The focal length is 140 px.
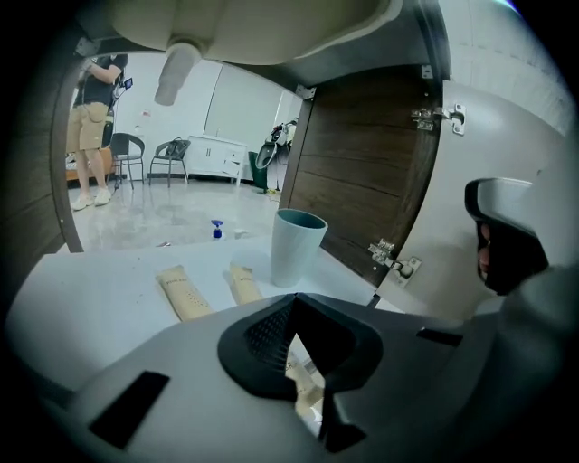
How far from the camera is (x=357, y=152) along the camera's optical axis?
0.923 ft

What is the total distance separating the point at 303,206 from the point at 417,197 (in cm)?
31.7

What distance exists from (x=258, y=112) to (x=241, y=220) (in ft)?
9.852

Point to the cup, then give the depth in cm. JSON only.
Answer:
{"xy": [298, 247], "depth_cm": 18.2}

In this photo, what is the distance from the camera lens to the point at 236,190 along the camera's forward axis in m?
2.022

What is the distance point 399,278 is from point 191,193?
6.160 ft

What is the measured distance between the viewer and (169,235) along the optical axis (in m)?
0.604

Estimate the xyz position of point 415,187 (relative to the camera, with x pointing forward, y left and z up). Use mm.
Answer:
(195, -228, 75)

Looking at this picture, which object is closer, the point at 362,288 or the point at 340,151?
the point at 362,288

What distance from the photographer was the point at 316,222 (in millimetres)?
223

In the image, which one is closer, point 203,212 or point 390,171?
point 390,171

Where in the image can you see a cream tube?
(303, 375)

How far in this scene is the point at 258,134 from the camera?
9.105 ft

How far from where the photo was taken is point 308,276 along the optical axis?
0.267m

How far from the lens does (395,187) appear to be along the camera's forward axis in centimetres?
22.6

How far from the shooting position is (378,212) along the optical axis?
25.9cm

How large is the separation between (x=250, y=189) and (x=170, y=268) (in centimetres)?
237.0

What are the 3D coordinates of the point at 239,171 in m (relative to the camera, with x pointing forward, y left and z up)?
(2.372, 0.992, 1.076)

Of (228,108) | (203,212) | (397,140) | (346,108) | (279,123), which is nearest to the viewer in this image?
(397,140)
